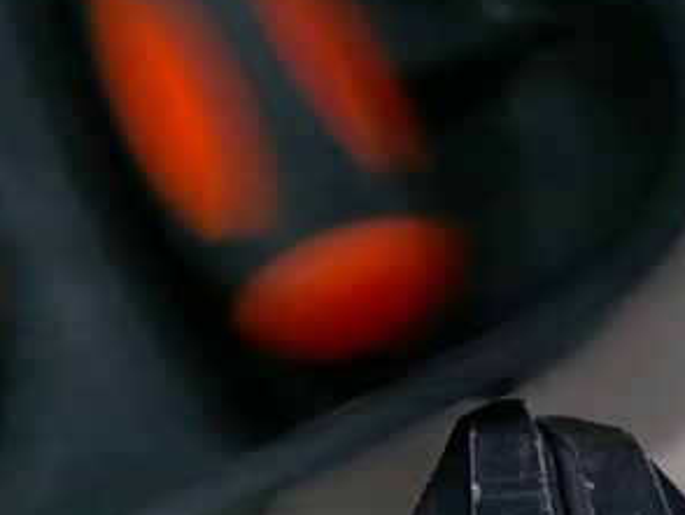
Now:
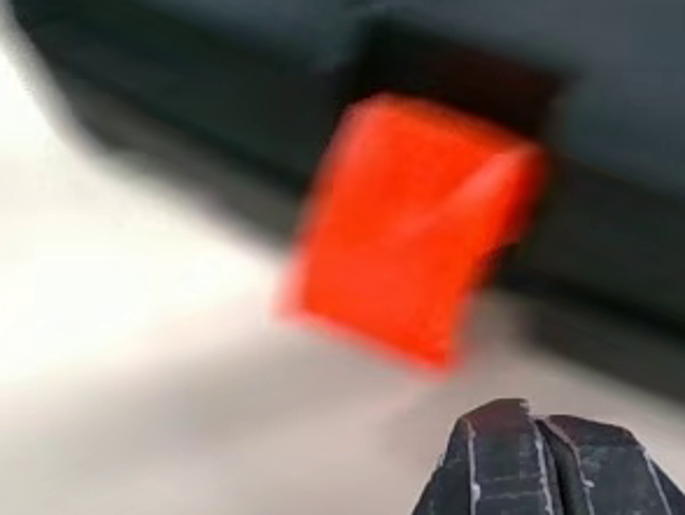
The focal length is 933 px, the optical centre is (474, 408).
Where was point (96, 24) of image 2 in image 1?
out of view
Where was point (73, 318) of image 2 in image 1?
out of view
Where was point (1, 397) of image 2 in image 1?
out of view
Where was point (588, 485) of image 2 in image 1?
on the gripper
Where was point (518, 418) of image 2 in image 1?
on the gripper
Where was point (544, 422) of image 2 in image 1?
on the gripper
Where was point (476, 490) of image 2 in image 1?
on the gripper
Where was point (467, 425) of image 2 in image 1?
on the gripper
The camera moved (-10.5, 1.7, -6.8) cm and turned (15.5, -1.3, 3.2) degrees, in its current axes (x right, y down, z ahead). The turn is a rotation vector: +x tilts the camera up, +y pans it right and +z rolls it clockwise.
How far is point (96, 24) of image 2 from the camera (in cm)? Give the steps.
Match in image 1: out of view, so can't triangulate
Depth by eye ≈ 17.0 cm
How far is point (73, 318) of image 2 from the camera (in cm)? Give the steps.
Match in image 1: out of view, so can't triangulate
Depth by eye ≈ 19.6 cm
